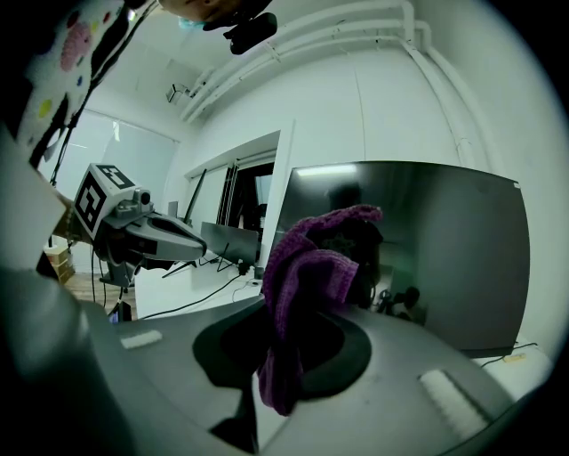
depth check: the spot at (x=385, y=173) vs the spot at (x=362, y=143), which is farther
the spot at (x=362, y=143)

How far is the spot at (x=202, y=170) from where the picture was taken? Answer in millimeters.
approx. 1843 mm

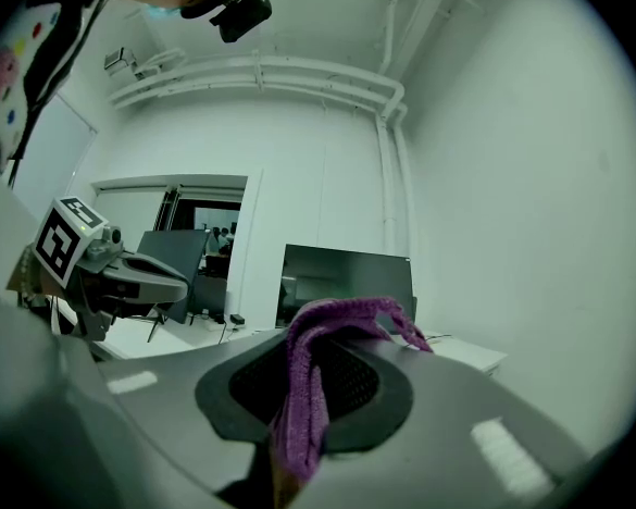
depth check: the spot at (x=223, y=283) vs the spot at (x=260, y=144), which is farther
the spot at (x=260, y=144)

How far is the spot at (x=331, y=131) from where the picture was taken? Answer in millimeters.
approx. 1305 mm

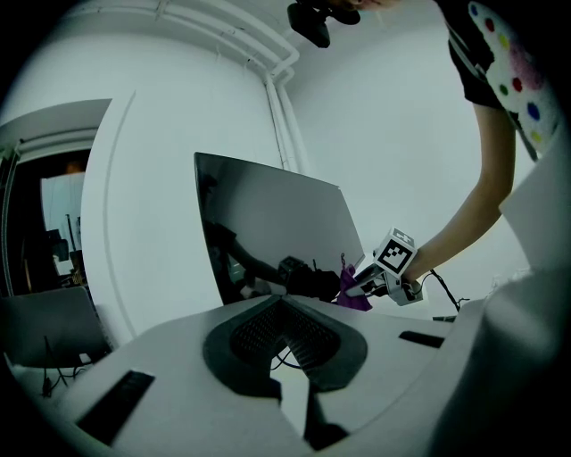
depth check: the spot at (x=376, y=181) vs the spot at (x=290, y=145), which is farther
the spot at (x=290, y=145)

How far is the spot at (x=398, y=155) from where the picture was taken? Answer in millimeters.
approx. 725 mm

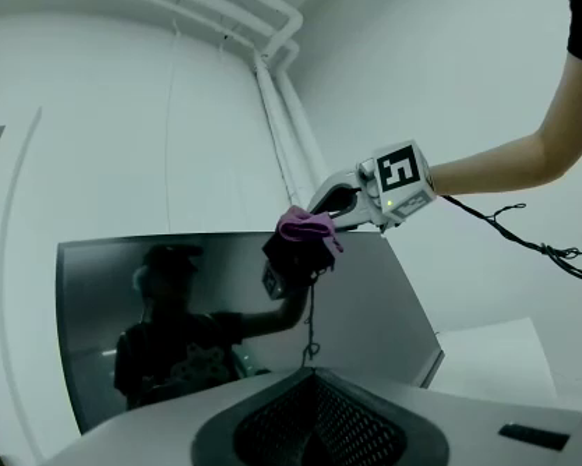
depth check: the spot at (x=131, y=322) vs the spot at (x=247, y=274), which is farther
the spot at (x=247, y=274)

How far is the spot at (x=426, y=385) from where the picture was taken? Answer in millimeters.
approx. 296 mm

